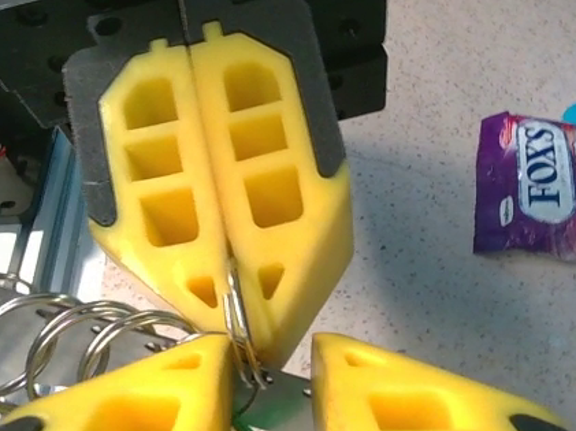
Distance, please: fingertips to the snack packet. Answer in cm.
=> About 34.0 cm
